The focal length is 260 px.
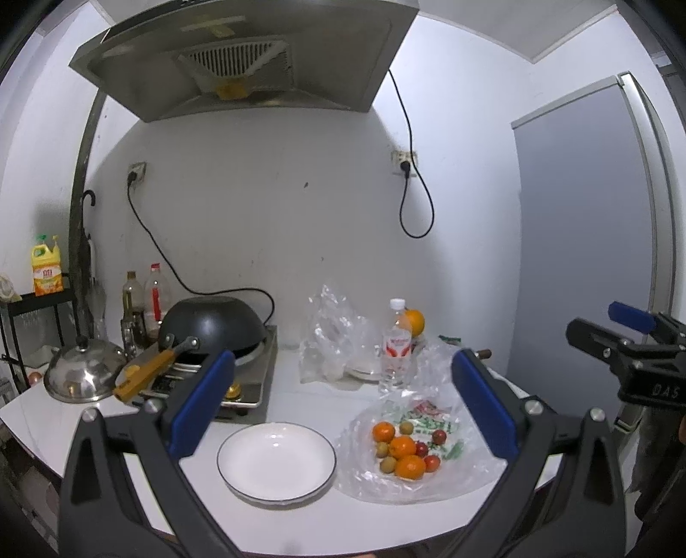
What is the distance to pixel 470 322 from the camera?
927mm

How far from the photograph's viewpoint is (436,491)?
251 mm

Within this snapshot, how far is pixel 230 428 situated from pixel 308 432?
15.6cm

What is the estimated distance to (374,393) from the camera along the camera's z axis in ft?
1.868

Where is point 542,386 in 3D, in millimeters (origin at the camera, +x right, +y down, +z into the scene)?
(615, 331, 575)

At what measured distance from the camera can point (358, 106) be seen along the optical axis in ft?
2.525

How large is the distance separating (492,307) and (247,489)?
40.14 inches

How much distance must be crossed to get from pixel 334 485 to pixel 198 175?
0.934 metres

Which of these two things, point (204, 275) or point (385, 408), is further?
point (204, 275)

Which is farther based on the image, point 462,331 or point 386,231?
point 462,331

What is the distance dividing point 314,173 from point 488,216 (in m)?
0.679

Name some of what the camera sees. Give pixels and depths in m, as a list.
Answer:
- empty white plate [240, 477]: 0.277 m
- wok [212, 322]: 0.554 m

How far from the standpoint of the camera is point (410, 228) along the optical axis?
34.03 inches

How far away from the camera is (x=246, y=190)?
789 millimetres

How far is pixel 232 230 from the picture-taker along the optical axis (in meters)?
0.796

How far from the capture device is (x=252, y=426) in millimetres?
377

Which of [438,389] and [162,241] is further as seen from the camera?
[162,241]

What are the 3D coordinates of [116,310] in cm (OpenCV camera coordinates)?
(-88.7, 13.3, 75.2)
